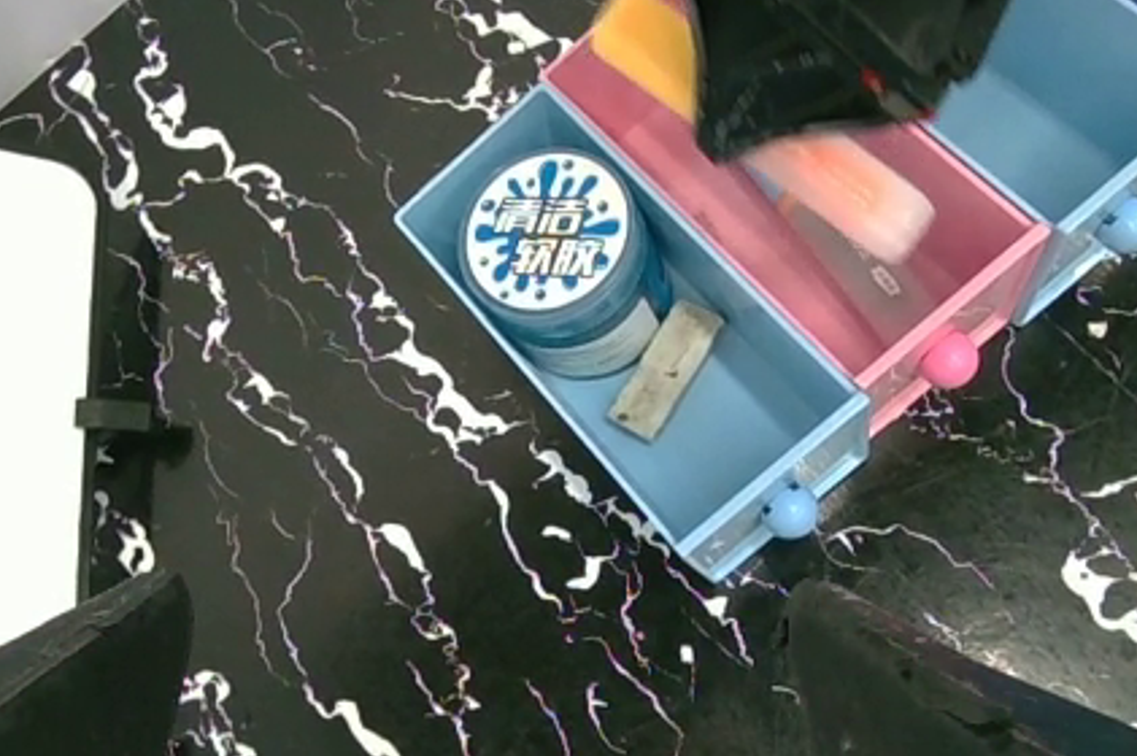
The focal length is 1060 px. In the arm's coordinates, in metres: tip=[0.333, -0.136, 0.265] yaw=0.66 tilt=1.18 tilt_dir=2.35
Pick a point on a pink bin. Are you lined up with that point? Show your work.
Pink bin: at (830, 303)
Going straight down, the gripper lands at: (685, 719)
Error right in the image ≈ 0.062 m
Error up in the image ≈ 0.153 m
Image right, in the arm's axes = (cos(yaw), sin(yaw)) = (cos(0.66), sin(0.66)) = (0.790, 0.613)
Image up, in the arm's axes = (-sin(yaw), cos(yaw)) = (-0.613, 0.790)
Move = error right * image right + error up * image up = 0.062 * (0.790, 0.613) + 0.153 * (-0.613, 0.790) = (-0.045, 0.159) m
New position = tip + move = (0.333, -0.136) + (-0.045, 0.159) = (0.288, 0.023) m
Distance to move = sqrt((-0.045)^2 + 0.159^2) = 0.165 m
Lined up (within 0.02 m)? 0.165 >= 0.02, so no
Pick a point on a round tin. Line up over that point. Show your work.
Round tin: at (560, 263)
Going straight down, the gripper lands at: (685, 719)
Error right in the image ≈ -0.028 m
Error up in the image ≈ 0.147 m
Image right, in the arm's axes = (cos(yaw), sin(yaw)) = (cos(0.66), sin(0.66)) = (0.790, 0.613)
Image up, in the arm's axes = (-sin(yaw), cos(yaw)) = (-0.613, 0.790)
Move = error right * image right + error up * image up = -0.028 * (0.790, 0.613) + 0.147 * (-0.613, 0.790) = (-0.112, 0.099) m
New position = tip + move = (0.333, -0.136) + (-0.112, 0.099) = (0.221, -0.037) m
Distance to move = sqrt((-0.112)^2 + 0.099^2) = 0.149 m
Lined up before moving (within 0.02 m)? 0.149 >= 0.02, so no
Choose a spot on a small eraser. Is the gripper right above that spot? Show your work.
Small eraser: at (679, 349)
Going straight down, the gripper lands at: (685, 719)
Error right in the image ≈ 0.005 m
Error up in the image ≈ 0.135 m
Image right, in the arm's axes = (cos(yaw), sin(yaw)) = (cos(0.66), sin(0.66)) = (0.790, 0.613)
Image up, in the arm's axes = (-sin(yaw), cos(yaw)) = (-0.613, 0.790)
Move = error right * image right + error up * image up = 0.005 * (0.790, 0.613) + 0.135 * (-0.613, 0.790) = (-0.079, 0.110) m
New position = tip + move = (0.333, -0.136) + (-0.079, 0.110) = (0.254, -0.026) m
Distance to move = sqrt((-0.079)^2 + 0.110^2) = 0.135 m
Lined up (within 0.02 m)? 0.135 >= 0.02, so no
